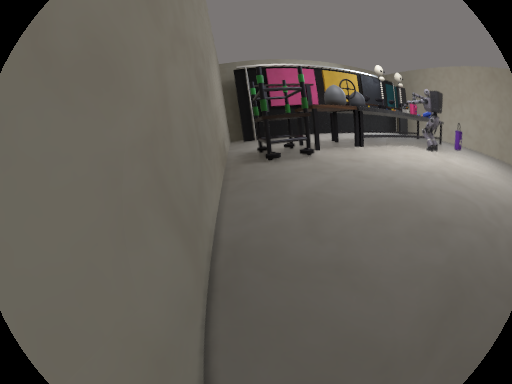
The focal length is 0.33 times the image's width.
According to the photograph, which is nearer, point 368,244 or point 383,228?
point 368,244

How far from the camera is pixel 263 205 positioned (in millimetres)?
1110

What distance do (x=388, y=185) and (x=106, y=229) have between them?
1587 mm

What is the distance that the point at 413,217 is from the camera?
668 mm

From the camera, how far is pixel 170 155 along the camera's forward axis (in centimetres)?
44.7

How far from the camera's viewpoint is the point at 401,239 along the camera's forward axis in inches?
22.19

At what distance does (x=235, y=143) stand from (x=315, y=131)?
3.75 meters

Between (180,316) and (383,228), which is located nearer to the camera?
(180,316)

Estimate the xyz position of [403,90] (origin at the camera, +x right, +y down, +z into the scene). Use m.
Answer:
(6.874, -4.730, 4.756)

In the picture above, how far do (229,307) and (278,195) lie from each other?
87.9cm

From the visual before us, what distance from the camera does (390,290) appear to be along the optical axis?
374 mm

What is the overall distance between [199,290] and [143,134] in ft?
1.53

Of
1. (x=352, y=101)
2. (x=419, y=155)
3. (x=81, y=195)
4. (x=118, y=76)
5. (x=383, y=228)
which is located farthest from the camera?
(x=352, y=101)

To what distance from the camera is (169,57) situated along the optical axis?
0.43 m

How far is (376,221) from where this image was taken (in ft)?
2.41

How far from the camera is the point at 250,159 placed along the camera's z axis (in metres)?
2.63

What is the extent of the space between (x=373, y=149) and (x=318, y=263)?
2.85 m

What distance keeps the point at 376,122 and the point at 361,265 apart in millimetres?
8391

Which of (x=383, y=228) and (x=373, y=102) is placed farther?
(x=373, y=102)

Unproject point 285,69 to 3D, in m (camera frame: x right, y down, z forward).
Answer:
(1.030, -4.276, 4.809)

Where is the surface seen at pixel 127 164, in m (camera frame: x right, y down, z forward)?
(-0.224, -0.048, 0.235)

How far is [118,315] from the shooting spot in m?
0.13

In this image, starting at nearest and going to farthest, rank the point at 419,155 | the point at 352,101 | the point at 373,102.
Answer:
the point at 419,155
the point at 352,101
the point at 373,102
